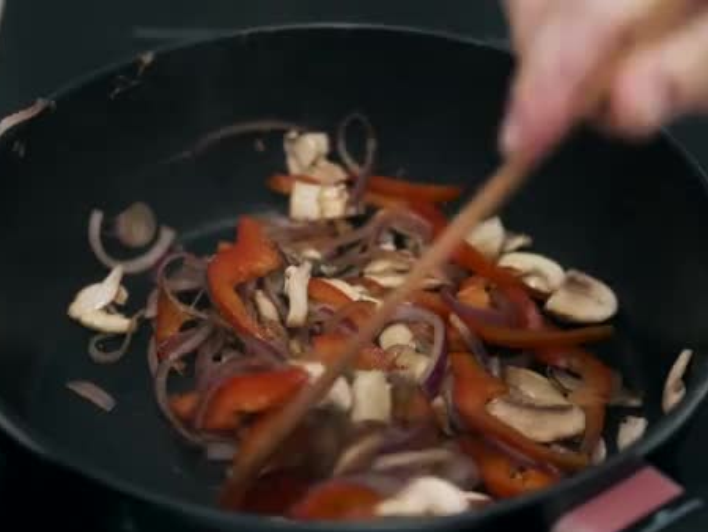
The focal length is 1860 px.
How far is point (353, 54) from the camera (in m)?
0.72
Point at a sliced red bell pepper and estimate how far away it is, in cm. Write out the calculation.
Location: (538, 336)
Edge pixels: (469, 326), (609, 336)
Size in pixels = sqrt((609 - 469)**2 + (336 - 326)**2) = 140 px
Real size ~ 5.0 cm
Depth = focal length * real size / size in pixels = 1860 * 5.0 / 140 = 66.4 cm
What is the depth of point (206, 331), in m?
0.68
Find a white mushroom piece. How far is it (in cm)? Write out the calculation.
Location: (425, 499)
Edge pixels: (376, 506), (468, 495)
Size in pixels = sqrt((468 - 376)**2 + (506 - 495)**2) = 93 px
Real size ~ 2.8 cm
Depth = focal length * real size / size in pixels = 1860 * 2.8 / 93 = 56.0 cm
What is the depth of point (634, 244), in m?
0.70
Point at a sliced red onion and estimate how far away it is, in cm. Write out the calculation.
Location: (348, 158)
Edge pixels: (356, 114), (359, 202)
Size in pixels = sqrt((359 - 356)**2 + (202 - 114)**2) = 88 px
Real size ~ 3.5 cm
Depth = focal length * real size / size in pixels = 1860 * 3.5 / 88 = 74.0 cm
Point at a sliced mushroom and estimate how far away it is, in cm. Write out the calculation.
Location: (538, 419)
Edge pixels: (486, 410), (584, 427)
Size in pixels = sqrt((584 - 486)**2 + (427 - 410)**2) = 99 px
Real size ~ 3.4 cm
Depth = focal length * real size / size in pixels = 1860 * 3.4 / 99 = 63.9 cm
